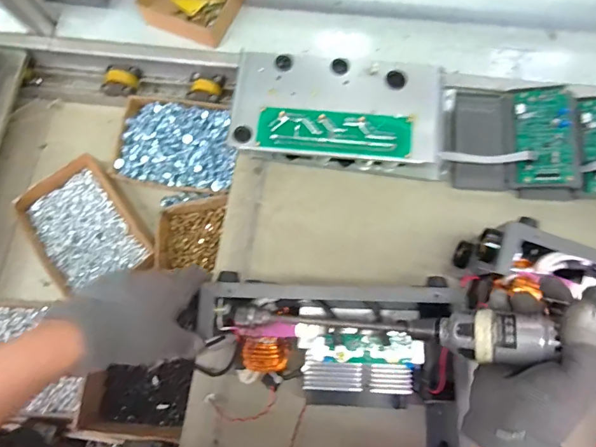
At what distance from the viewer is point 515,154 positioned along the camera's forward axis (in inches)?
20.76

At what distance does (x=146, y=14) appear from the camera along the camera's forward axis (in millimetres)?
680

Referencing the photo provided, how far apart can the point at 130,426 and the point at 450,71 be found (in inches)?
28.00

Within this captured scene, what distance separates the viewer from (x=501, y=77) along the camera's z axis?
605 mm

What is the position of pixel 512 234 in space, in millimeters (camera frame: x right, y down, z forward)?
(223, 11, 400)

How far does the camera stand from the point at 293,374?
0.506m

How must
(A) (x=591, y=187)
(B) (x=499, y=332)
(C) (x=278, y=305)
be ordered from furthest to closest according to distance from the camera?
(A) (x=591, y=187) → (C) (x=278, y=305) → (B) (x=499, y=332)

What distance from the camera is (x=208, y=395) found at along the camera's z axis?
54.8 cm

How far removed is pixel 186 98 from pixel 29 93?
305 millimetres

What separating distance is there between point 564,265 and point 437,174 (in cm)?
21.0

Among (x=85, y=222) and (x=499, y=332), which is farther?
(x=85, y=222)

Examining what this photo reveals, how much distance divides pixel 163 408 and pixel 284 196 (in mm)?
349

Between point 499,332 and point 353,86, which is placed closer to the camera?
point 499,332

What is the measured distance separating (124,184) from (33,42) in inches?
11.10

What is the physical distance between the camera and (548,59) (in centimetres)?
61.5

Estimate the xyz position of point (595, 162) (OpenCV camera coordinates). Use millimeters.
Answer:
(409, -84, 520)

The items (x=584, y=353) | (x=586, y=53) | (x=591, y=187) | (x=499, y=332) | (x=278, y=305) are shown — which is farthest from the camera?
(x=586, y=53)

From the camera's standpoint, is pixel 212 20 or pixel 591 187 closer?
pixel 591 187

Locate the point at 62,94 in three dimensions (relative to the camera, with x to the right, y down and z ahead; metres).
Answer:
(-0.416, -0.233, 0.759)

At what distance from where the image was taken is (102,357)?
319 millimetres

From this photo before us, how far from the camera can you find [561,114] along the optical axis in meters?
0.519

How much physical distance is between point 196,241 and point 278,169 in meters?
0.187

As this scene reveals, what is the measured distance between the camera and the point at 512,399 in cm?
27.0
